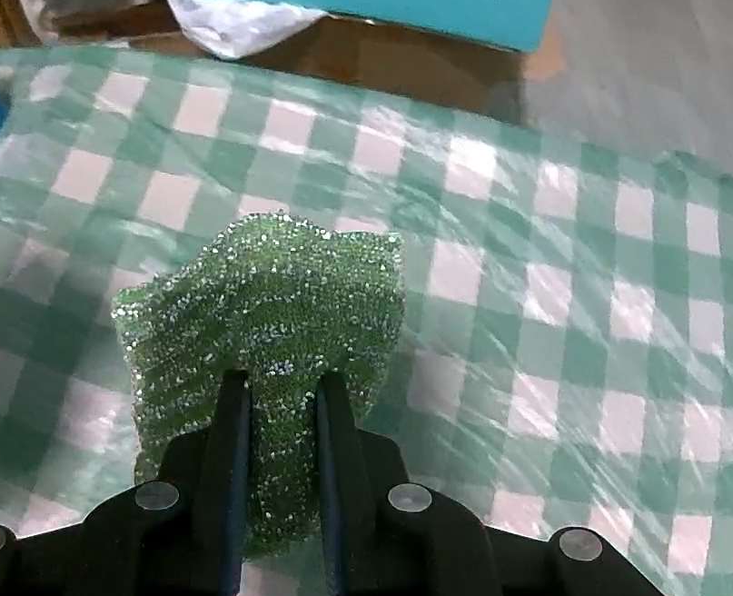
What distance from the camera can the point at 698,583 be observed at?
0.265 meters

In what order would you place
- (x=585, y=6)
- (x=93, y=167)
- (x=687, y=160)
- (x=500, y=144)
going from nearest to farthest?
(x=93, y=167)
(x=500, y=144)
(x=687, y=160)
(x=585, y=6)

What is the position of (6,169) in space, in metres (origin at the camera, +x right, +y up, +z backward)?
(-0.231, 0.081, -0.302)

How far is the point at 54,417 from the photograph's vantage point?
265 mm

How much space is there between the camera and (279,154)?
0.342m

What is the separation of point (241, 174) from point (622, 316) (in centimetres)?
25.7

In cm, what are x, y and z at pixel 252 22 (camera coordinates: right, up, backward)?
(-9.9, 25.4, -46.4)

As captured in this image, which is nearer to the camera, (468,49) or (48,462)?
(48,462)

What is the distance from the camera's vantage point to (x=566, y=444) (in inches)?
11.91

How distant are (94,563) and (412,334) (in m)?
0.266

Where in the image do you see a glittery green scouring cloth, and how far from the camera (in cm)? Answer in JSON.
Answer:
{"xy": [270, 300], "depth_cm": 13.0}

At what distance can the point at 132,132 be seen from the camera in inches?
13.07

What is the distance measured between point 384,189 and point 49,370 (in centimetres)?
22.6

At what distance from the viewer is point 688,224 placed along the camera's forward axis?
0.348m

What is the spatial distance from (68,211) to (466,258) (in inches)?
9.67

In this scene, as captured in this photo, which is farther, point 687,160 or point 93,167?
point 687,160

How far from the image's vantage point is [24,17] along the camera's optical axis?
0.745 meters

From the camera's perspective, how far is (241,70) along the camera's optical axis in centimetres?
35.1
